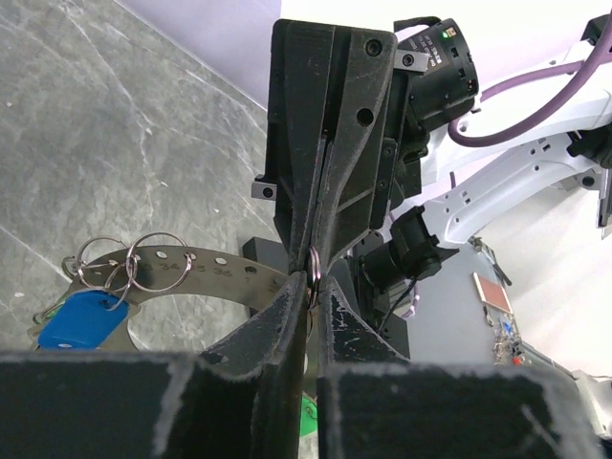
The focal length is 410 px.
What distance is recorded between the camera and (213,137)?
57.2cm

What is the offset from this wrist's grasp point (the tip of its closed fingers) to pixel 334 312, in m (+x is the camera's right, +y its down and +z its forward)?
(0.004, 0.002, -0.047)

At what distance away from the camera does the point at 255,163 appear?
0.605 m

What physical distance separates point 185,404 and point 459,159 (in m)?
0.357

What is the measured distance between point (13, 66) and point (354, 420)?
521 millimetres

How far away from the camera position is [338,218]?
0.662ft

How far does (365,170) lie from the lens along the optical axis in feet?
0.665

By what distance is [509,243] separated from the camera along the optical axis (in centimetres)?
136.1

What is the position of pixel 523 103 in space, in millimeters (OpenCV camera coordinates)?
(184, -106, 336)

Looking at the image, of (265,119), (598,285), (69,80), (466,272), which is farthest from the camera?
(598,285)

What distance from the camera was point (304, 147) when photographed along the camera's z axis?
179 millimetres

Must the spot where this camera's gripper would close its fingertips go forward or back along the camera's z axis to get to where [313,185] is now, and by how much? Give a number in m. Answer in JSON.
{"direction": "forward", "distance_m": 0.022}

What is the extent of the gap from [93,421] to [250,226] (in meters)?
0.503

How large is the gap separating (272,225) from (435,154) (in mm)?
274

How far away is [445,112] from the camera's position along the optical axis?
0.292 meters

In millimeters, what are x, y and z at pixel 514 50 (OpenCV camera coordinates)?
(347, -298, 661)

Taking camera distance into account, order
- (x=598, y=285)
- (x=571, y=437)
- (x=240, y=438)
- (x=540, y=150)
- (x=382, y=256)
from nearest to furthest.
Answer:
(x=571, y=437) → (x=240, y=438) → (x=540, y=150) → (x=382, y=256) → (x=598, y=285)

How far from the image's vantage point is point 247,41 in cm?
66.8

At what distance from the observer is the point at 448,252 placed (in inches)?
21.29

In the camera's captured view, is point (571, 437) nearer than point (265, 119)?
Yes

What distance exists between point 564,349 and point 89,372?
7.426ft

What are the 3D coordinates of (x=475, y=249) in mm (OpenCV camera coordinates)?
(436, 50, 1032)

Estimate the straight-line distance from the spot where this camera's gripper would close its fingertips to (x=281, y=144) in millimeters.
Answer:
92

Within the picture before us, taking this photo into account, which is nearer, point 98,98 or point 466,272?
point 98,98

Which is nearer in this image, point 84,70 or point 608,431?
point 84,70

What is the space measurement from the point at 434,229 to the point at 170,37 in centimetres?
50.4

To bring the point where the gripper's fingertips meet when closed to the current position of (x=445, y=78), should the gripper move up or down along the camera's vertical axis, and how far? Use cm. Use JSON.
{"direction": "up", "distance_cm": 11.7}
